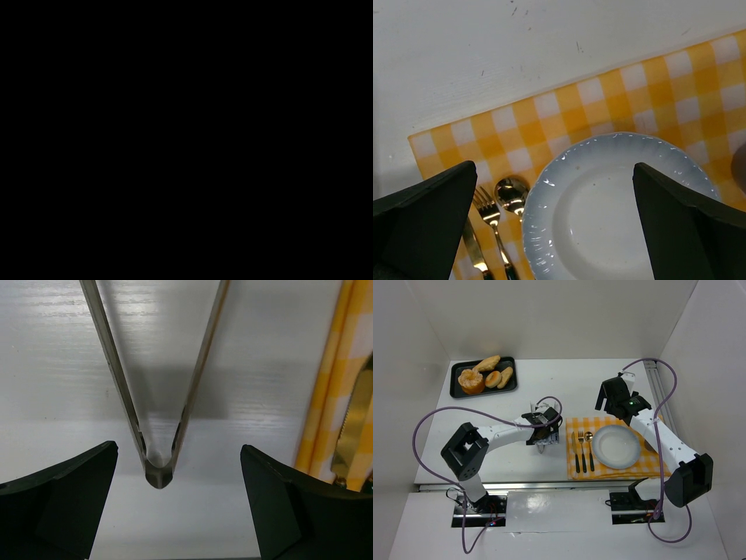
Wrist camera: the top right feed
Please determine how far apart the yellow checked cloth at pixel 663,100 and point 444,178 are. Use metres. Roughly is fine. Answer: Around 0.25 metres.
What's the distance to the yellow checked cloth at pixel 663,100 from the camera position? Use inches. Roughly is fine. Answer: Maybe 12 inches.
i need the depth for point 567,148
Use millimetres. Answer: 284 millimetres from the camera.
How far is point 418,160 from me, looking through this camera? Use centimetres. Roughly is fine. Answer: 33 centimetres.
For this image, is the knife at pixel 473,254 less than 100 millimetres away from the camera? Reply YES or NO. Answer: NO
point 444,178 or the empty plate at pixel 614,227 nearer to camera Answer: Point 444,178 sits closer.
